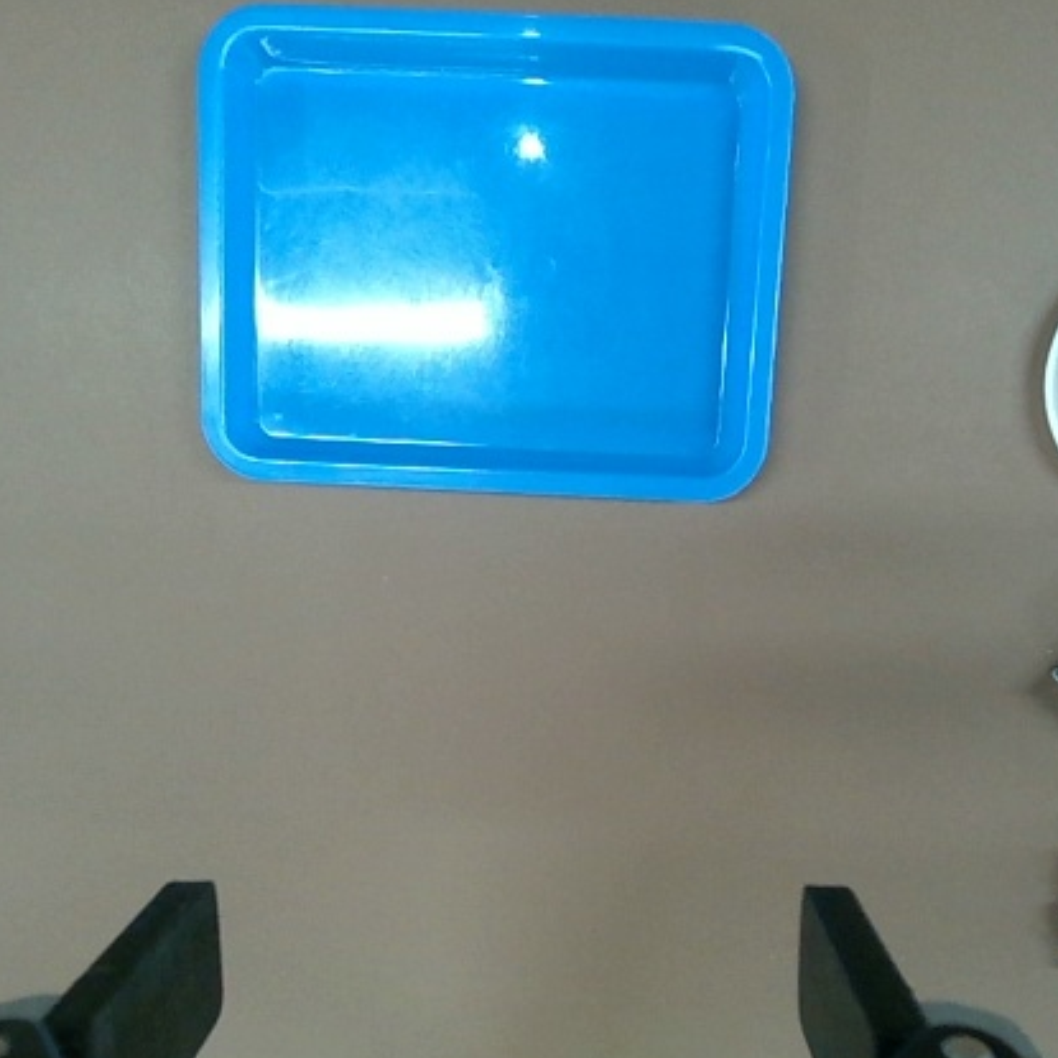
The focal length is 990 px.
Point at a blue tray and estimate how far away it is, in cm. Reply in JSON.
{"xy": [493, 230], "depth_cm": 58.7}
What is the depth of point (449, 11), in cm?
54.0
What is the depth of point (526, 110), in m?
0.575
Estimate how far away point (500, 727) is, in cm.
63.8
